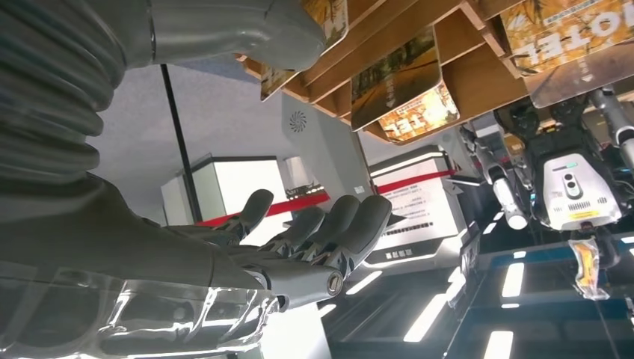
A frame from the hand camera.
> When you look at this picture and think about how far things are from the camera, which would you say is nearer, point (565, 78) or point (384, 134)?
point (565, 78)
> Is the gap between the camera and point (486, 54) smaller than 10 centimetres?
no
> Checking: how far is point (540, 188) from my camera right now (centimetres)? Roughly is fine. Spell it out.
one hundred seventy-one centimetres
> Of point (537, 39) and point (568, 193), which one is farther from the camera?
point (568, 193)
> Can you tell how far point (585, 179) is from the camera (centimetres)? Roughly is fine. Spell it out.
one hundred fifty-six centimetres
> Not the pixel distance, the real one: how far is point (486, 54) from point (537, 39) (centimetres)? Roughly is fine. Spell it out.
five centimetres
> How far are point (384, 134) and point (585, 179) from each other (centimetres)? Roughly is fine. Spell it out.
one hundred eighty-one centimetres
